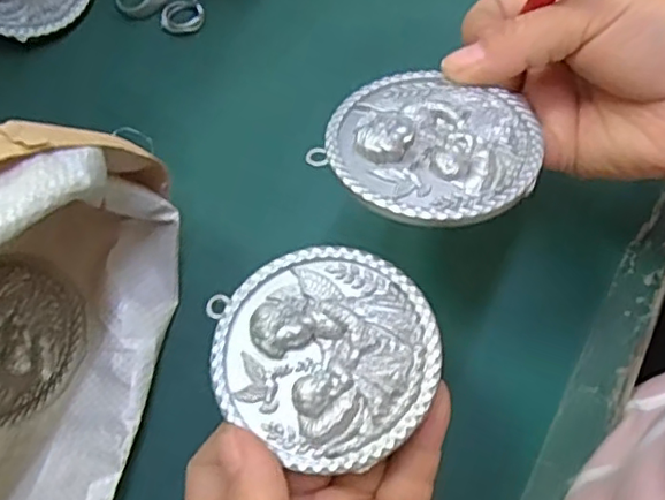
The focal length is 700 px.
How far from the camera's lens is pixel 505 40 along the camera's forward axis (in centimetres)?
25.6

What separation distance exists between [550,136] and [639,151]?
0.03m

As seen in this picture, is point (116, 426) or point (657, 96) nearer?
point (657, 96)

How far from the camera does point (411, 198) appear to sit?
0.23 meters

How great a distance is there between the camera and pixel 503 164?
0.787ft

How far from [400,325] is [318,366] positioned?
1.20 inches

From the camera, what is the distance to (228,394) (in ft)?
0.75

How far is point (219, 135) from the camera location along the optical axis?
0.36 m

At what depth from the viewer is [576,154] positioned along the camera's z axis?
276 mm

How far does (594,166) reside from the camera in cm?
27.3

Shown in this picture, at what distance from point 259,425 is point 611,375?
165 millimetres

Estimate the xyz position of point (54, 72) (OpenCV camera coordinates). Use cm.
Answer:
(-14.4, -9.2, 35.8)

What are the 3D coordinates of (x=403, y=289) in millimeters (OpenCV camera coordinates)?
(24, 13, 235)

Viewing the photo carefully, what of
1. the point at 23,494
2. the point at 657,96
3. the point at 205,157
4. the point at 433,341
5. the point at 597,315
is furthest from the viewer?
the point at 205,157

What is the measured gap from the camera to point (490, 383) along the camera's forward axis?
0.30 meters

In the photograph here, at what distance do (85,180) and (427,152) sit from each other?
11.6 cm

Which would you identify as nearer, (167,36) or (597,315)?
(597,315)

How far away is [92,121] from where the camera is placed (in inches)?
13.69

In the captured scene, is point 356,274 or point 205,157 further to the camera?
point 205,157

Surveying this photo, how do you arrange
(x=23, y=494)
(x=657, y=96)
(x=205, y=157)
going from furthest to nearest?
(x=205, y=157) > (x=23, y=494) > (x=657, y=96)

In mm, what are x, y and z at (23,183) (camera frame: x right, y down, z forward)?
(-93, -20, 209)

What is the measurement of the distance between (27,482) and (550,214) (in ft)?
0.85

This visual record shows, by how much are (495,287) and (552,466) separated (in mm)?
80
